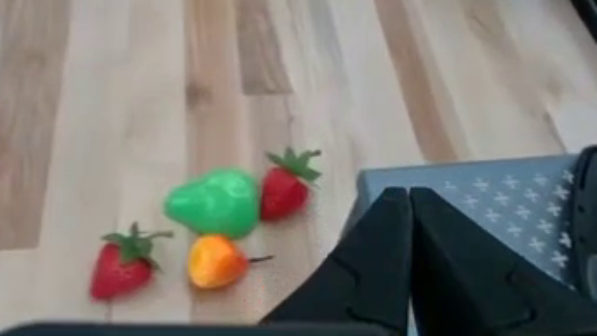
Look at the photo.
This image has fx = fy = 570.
1. Find the distance between pixel (423,126) and the camera. A rough figure will do. Write numbers in words.
Four hundred fifty-one millimetres.
2. So how far away from us is pixel (4,171) in this picture? A rough figure will do. Write numbers in words.
Three hundred eighty-six millimetres.
3. Pixel (368,140) is how far from pixel (213,272)? A rough figure will do. Write numbers in words.
One hundred sixty-one millimetres.
4. Estimate depth: pixel (122,154). A rough figure will do. Write numbers in words.
Four hundred three millimetres.
5. Estimate how far from the lens pixel (147,82) is. A rough figure will do. Write numbers in words.
Four hundred forty-one millimetres.
6. Pixel (122,154) from pixel (147,82), distance? A rough figure will do. Write numbers in words.
Sixty-seven millimetres.
7. Estimate how far from the lens pixel (213,272) is. A rough figure will do. Write numbers in words.
Three hundred forty-four millimetres.
